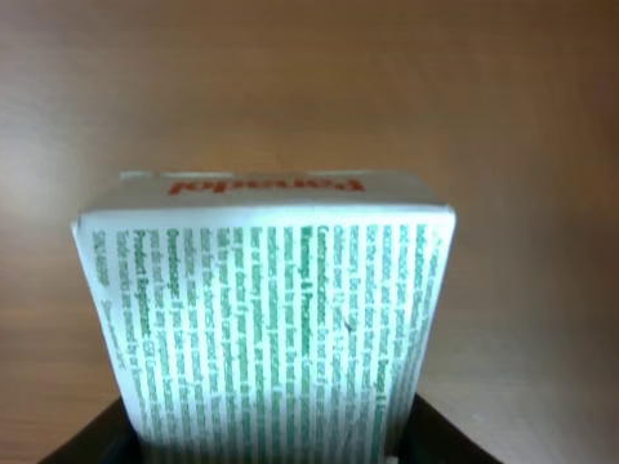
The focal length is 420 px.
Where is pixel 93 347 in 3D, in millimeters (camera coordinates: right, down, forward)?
(-120, 64, 223)

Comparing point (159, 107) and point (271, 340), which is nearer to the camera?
point (271, 340)

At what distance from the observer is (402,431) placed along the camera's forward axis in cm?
7.0

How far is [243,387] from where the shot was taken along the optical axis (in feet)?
0.208

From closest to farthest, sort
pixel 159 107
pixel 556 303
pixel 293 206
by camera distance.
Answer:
pixel 293 206 < pixel 159 107 < pixel 556 303

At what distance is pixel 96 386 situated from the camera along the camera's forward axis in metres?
0.227

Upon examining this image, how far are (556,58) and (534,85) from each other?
0.052ft

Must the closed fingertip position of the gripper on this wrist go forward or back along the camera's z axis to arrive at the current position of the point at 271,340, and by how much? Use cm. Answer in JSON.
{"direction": "back", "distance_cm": 3.4}

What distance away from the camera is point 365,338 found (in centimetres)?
6.2

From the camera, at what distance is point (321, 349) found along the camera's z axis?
0.062 m

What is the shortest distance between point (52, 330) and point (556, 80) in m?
0.292

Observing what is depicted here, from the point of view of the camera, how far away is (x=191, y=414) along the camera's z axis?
65 mm

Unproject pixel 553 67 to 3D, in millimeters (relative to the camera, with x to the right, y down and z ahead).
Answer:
(118, -80, 210)

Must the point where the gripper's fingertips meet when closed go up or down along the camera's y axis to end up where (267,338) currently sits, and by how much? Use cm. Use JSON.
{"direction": "up", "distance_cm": 1.9}

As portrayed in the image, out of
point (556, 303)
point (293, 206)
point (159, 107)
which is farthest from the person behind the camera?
point (556, 303)

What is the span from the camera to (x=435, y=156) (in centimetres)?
21.4

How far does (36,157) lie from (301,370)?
20.9 cm

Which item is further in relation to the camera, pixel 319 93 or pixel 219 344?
pixel 319 93

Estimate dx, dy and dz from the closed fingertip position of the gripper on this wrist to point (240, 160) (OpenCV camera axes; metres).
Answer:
(-0.028, -0.071, 0.116)

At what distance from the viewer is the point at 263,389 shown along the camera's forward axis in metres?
0.064

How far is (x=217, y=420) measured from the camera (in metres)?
0.066

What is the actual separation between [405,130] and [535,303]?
115 millimetres

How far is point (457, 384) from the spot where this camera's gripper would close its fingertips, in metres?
0.172

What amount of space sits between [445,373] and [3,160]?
0.261m

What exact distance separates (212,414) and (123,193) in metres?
0.037

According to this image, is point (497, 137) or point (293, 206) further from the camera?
point (497, 137)

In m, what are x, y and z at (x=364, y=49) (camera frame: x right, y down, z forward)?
(0.026, -0.089, 0.205)
